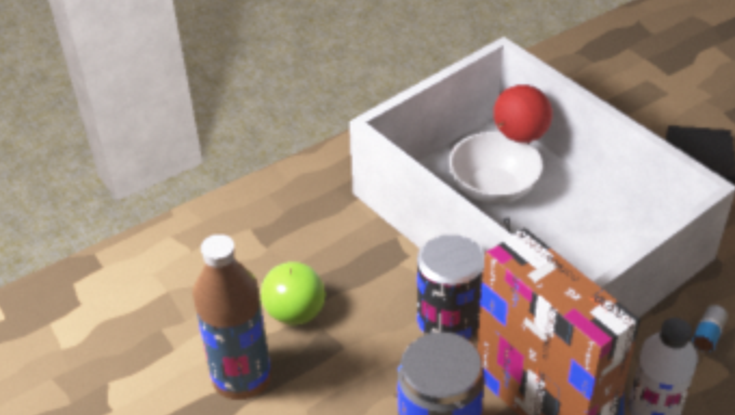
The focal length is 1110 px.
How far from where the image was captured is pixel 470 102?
1469 mm

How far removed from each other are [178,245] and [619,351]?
1.941 feet

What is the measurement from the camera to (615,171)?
138.7cm

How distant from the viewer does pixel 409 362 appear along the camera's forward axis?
106.6 cm

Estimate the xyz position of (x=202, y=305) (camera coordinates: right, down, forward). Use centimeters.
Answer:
(-16.3, 9.8, 110.7)

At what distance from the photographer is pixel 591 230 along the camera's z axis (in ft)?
4.49

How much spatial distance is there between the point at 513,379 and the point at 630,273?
17.2cm

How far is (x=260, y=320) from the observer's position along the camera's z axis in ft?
3.76

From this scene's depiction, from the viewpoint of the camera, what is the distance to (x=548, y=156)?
1465mm

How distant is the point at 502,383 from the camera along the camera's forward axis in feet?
3.84

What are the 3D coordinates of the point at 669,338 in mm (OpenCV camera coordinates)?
(299, 129, 1075)

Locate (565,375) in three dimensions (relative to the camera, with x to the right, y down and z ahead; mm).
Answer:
(192, 162, 1057)

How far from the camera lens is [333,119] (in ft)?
9.73

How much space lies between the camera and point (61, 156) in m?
2.89
